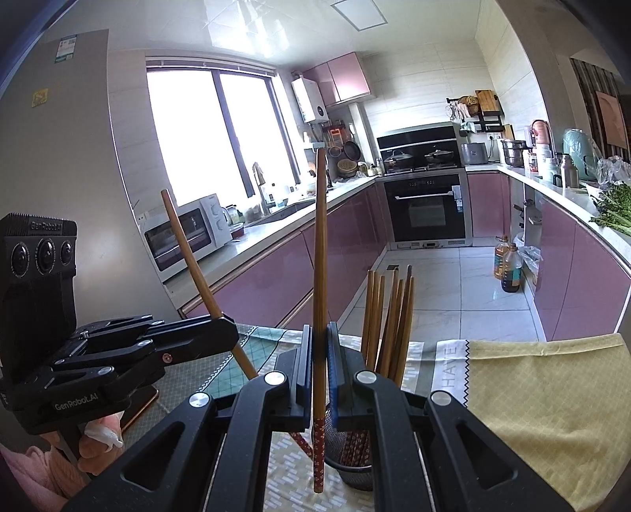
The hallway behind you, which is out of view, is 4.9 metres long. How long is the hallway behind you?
4.9 metres
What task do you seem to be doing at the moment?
Handling chopsticks at a holder
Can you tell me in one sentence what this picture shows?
Black grippers are handling wooden chopsticks above a dark holder on a cloth-covered table in a kitchen.
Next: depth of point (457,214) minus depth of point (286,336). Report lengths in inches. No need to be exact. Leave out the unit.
60
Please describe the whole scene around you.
The view is of a bright kitchen with glossy purple cabinets, pale countertops, a built-in oven and a large window on the left. In the foreground, black grippers are working with wooden chopsticks near a dark holder that has more chopsticks in it. A yellowish cloth lies on the right, and a microwave sits on the left counter.
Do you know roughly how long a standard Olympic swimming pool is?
An Olympic swimming pool is 50 metres long.
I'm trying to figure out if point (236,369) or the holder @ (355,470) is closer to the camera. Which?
holder @ (355,470)
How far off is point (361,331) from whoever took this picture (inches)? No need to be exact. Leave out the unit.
60
